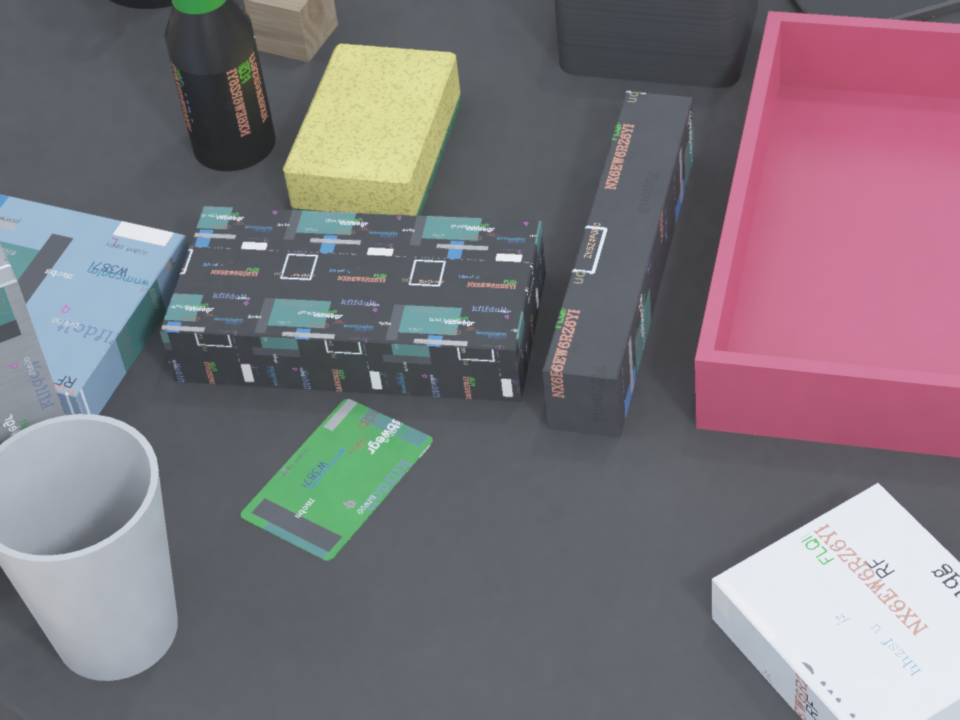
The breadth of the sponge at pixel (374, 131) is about 8.1 centimetres.
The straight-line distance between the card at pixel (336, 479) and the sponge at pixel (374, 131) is 21.4 centimetres.
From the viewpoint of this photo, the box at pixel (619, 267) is 102.1 centimetres away.
